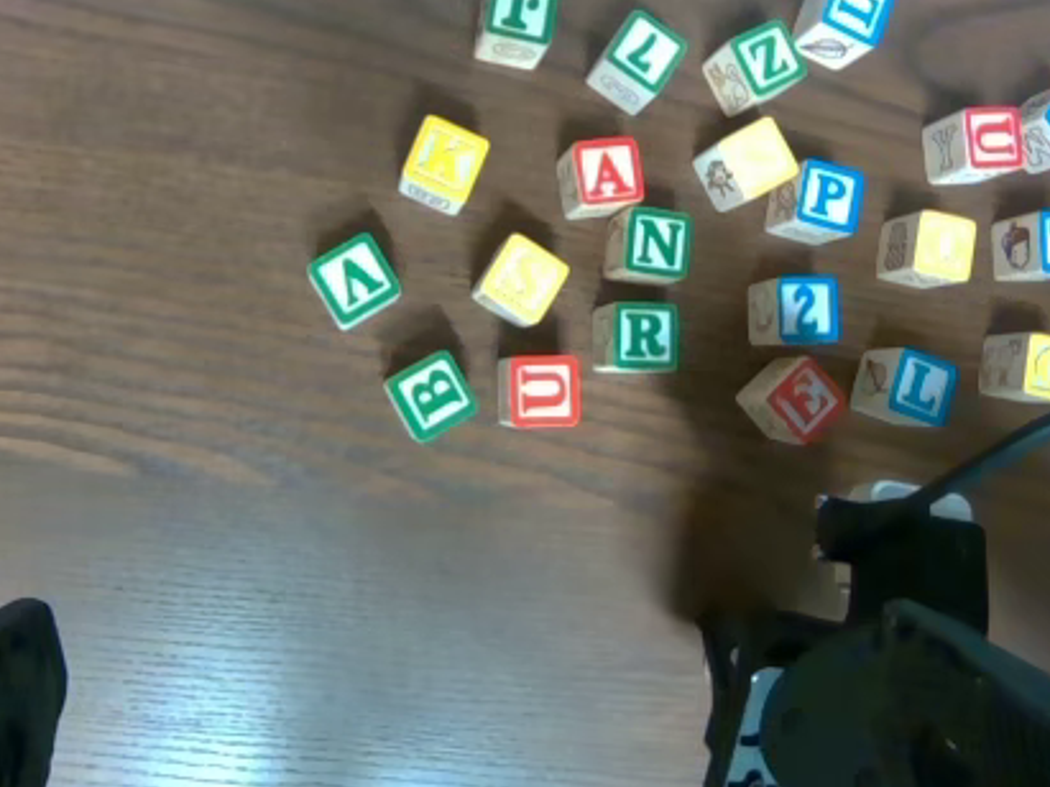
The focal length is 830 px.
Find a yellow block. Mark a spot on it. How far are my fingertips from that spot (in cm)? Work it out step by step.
Where the fingertips would meet: at (447, 650), depth ≈ 9.5 cm
Yellow block: at (1035, 366), depth ≈ 39.5 cm
Forward = object depth - fingertip depth = 39.5 - 9.5 = 30.0 cm
Right of the fingertips ≈ 27.9 cm
Down from the fingertips ≈ -2.9 cm
Distance = √(forward² + right² + down²) = √(30.0² + 27.9² + (-2.9)²) = 41.1 cm
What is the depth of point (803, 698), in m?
0.225
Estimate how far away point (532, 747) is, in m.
0.384
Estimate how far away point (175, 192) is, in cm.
37.2
